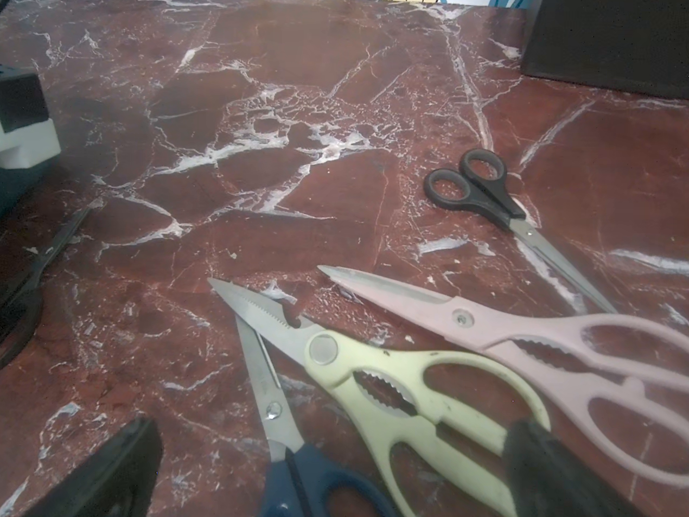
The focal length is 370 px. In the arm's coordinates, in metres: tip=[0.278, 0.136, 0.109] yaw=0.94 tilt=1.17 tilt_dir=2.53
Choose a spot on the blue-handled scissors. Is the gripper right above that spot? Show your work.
Blue-handled scissors: pixel (295, 471)
Spot straight below the gripper: (339, 490)
Offset right in the image ≈ -0.020 m
Offset up in the image ≈ 0.007 m
Image right, in the arm's axes = (cos(yaw), sin(yaw)) = (cos(0.94), sin(0.94)) = (0.590, 0.808)
Image up, in the arm's axes = (-sin(yaw), cos(yaw)) = (-0.808, 0.590)
Move = offset right × image right + offset up × image up = -0.020 × (0.590, 0.808) + 0.007 × (-0.808, 0.590) = (-0.017, -0.012) m
New position = tip + move = (0.278, 0.136) + (-0.017, -0.012) = (0.261, 0.124) m
Length of the move = √((-0.017)² + (-0.012)²) = 0.021 m
Lined up (within 0.02 m)? 0.021 ≥ 0.02, so no
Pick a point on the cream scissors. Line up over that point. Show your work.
Cream scissors: pixel (408, 393)
Spot straight below the gripper: (339, 490)
Offset right in the image ≈ 0.035 m
Offset up in the image ≈ 0.038 m
Image right, in the arm's axes = (cos(yaw), sin(yaw)) = (cos(0.94), sin(0.94)) = (0.590, 0.808)
Image up, in the arm's axes = (-sin(yaw), cos(yaw)) = (-0.808, 0.590)
Move = offset right × image right + offset up × image up = 0.035 × (0.590, 0.808) + 0.038 × (-0.808, 0.590) = (-0.010, 0.051) m
New position = tip + move = (0.278, 0.136) + (-0.010, 0.051) = (0.268, 0.187) m
Length of the move = √((-0.010)² + 0.051²) = 0.052 m
Already lined up (within 0.02 m)? 0.052 ≥ 0.02, so no
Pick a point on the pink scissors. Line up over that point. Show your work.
Pink scissors: pixel (549, 346)
Spot straight below the gripper: (339, 490)
Offset right in the image ≈ 0.116 m
Offset up in the image ≈ 0.063 m
Image right, in the arm's axes = (cos(yaw), sin(yaw)) = (cos(0.94), sin(0.94)) = (0.590, 0.808)
Image up, in the arm's axes = (-sin(yaw), cos(yaw)) = (-0.808, 0.590)
Move = offset right × image right + offset up × image up = 0.116 × (0.590, 0.808) + 0.063 × (-0.808, 0.590) = (0.018, 0.131) m
New position = tip + move = (0.278, 0.136) + (0.018, 0.131) = (0.296, 0.267) m
Length of the move = √(0.018² + 0.131²) = 0.132 m
Already lined up (within 0.02 m)? 0.132 ≥ 0.02, so no
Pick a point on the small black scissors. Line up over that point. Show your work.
Small black scissors: pixel (483, 195)
Spot straight below the gripper: (339, 490)
Offset right in the image ≈ 0.102 m
Offset up in the image ≈ 0.162 m
Image right, in the arm's axes = (cos(yaw), sin(yaw)) = (cos(0.94), sin(0.94)) = (0.590, 0.808)
Image up, in the arm's axes = (-sin(yaw), cos(yaw)) = (-0.808, 0.590)
Move = offset right × image right + offset up × image up = 0.102 × (0.590, 0.808) + 0.162 × (-0.808, 0.590) = (-0.071, 0.178) m
New position = tip + move = (0.278, 0.136) + (-0.071, 0.178) = (0.207, 0.314) m
Length of the move = √((-0.071)² + 0.178²) = 0.192 m
Already lined up (within 0.02 m)? 0.192 ≥ 0.02, so no
